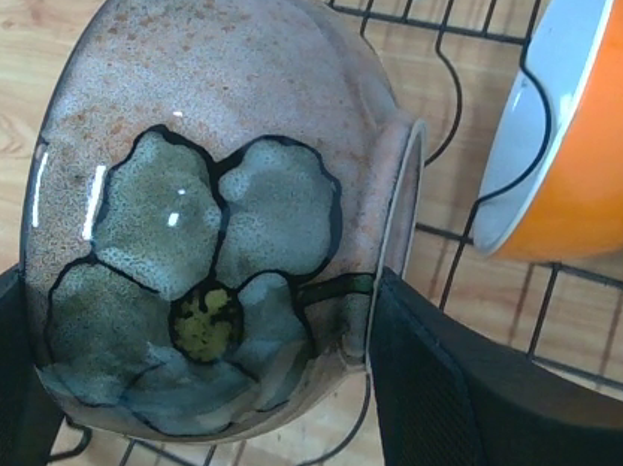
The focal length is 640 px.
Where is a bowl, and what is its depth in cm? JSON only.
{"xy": [227, 162], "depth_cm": 12.2}
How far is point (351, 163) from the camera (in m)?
0.131
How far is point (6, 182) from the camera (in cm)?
36.5
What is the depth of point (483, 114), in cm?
28.7
